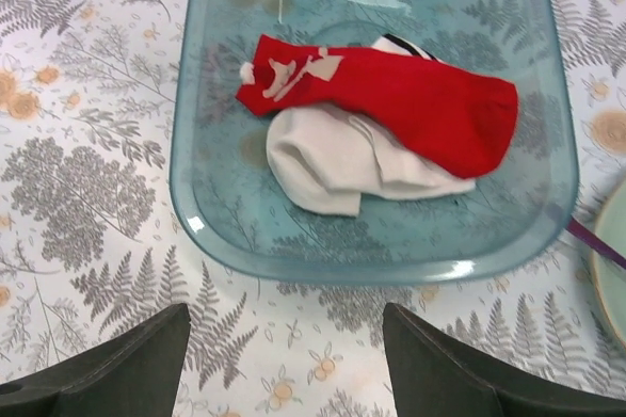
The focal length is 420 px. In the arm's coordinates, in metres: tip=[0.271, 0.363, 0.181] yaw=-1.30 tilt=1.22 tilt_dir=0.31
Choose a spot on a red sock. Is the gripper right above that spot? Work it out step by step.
Red sock: at (452, 114)
Spot straight below the gripper: (310, 363)
Offset right in the image ~ 0.112 m
Offset up in the image ~ 0.176 m
Image right, in the arm's axes = (cos(yaw), sin(yaw)) = (cos(-1.30), sin(-1.30)) = (0.267, -0.964)
Image up, in the arm's axes = (-sin(yaw), cos(yaw)) = (0.964, 0.267)
Move = offset right * image right + offset up * image up = 0.112 * (0.267, -0.964) + 0.176 * (0.964, 0.267) = (0.200, -0.061) m
Goal = tip + move = (0.271, 0.363) + (0.200, -0.061) = (0.471, 0.302) m
Distance to move = sqrt(0.200**2 + (-0.061)**2) = 0.209 m
Lined up (within 0.02 m)? 0.209 >= 0.02, so no
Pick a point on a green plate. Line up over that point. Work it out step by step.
Green plate: at (611, 279)
Spot straight below the gripper: (310, 363)
Offset right in the image ~ 0.209 m
Offset up in the image ~ 0.052 m
Image right, in the arm's axes = (cos(yaw), sin(yaw)) = (cos(-1.30), sin(-1.30)) = (0.267, -0.964)
Image up, in the arm's axes = (-sin(yaw), cos(yaw)) = (0.964, 0.267)
Move = offset right * image right + offset up * image up = 0.209 * (0.267, -0.964) + 0.052 * (0.964, 0.267) = (0.106, -0.188) m
Goal = tip + move = (0.271, 0.363) + (0.106, -0.188) = (0.377, 0.175) m
Distance to move = sqrt(0.106**2 + (-0.188)**2) = 0.216 m
Lined up before the move (within 0.02 m)? 0.216 >= 0.02, so no
